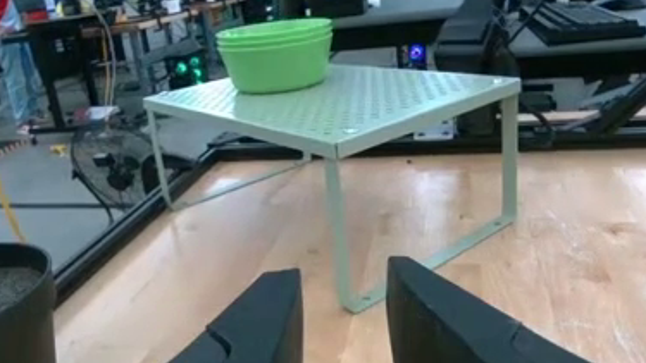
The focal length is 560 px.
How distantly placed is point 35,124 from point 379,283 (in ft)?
14.458

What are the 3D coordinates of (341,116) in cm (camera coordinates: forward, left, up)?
(43.3, -1.4, 5.1)

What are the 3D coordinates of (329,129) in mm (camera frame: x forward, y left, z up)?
(399, -4, 37)

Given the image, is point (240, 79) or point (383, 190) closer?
point (240, 79)

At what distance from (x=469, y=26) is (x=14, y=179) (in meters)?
3.361

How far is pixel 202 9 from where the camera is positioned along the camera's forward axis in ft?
13.330

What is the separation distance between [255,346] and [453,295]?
0.112 feet

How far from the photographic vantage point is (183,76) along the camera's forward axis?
442.4 cm

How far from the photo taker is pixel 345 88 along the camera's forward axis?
535 millimetres

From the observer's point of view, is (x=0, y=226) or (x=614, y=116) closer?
(x=614, y=116)

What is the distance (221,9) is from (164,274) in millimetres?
3977

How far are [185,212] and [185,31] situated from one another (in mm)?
4038

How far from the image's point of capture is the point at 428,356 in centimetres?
8.3

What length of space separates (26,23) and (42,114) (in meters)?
0.985

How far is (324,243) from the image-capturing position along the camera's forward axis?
537 millimetres

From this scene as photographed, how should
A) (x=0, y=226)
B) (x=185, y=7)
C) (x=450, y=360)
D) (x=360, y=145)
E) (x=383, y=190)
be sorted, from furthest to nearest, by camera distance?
(x=185, y=7)
(x=0, y=226)
(x=383, y=190)
(x=360, y=145)
(x=450, y=360)

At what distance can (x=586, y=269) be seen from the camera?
0.446m

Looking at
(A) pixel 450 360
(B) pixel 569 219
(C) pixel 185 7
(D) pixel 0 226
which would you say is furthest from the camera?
(C) pixel 185 7

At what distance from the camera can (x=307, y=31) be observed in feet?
1.760

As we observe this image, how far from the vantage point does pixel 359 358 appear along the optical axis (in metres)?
0.374

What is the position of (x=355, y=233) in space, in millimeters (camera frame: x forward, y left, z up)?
(549, -31, -50)

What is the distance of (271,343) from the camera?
7.1 cm

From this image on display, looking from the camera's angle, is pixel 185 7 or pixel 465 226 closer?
pixel 465 226
